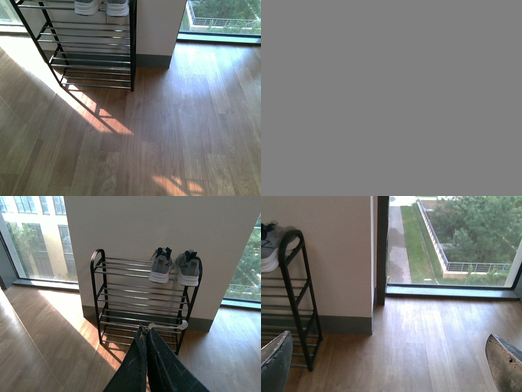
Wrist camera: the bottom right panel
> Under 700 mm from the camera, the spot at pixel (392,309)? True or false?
False
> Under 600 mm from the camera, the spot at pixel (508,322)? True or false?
False
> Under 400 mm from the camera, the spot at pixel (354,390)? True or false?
False
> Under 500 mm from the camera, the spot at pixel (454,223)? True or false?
False
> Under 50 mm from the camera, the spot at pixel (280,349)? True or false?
False
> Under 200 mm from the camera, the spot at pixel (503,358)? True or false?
True
